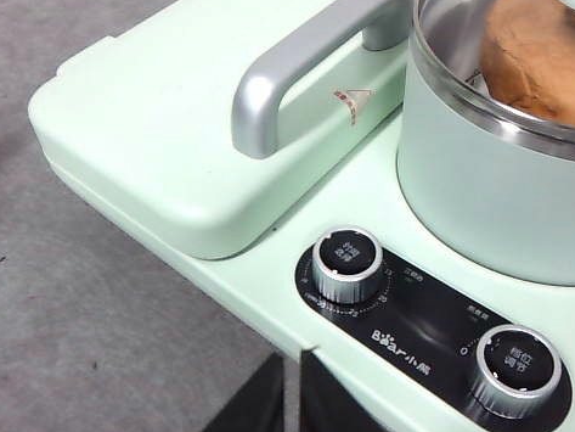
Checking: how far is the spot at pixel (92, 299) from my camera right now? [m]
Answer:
0.335
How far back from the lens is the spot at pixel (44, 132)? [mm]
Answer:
311
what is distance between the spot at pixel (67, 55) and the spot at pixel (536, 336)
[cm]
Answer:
45.3
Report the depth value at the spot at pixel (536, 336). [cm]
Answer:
22.4
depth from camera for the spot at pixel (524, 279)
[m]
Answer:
0.262
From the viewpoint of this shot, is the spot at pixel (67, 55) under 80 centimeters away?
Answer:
yes
